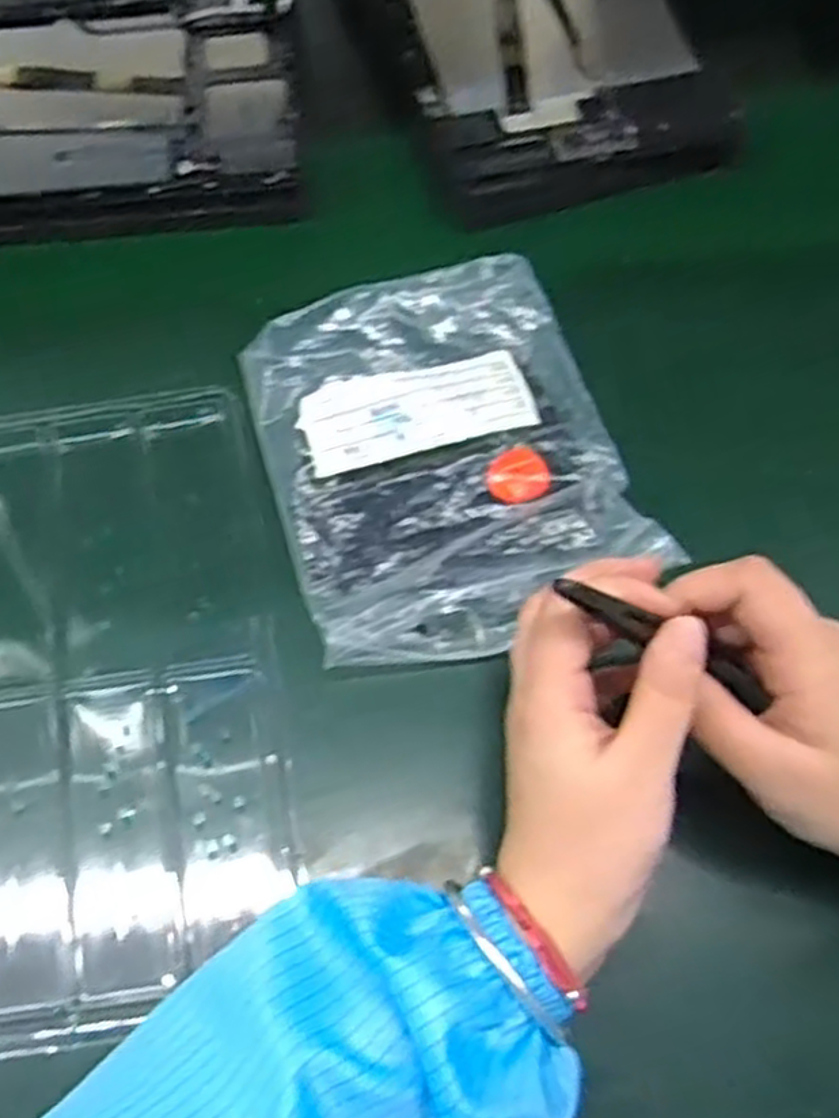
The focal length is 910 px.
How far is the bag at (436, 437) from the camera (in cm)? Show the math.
Edge pixels: (348, 288), (502, 653)
True size ~ 17.2 cm
Apparent size = sqrt((502 - 348)**2 + (653 - 288)**2) = 396 px
Distance from the camera = focal length * true size / apparent size = 910 * 17.2 / 396 = 39.5 cm
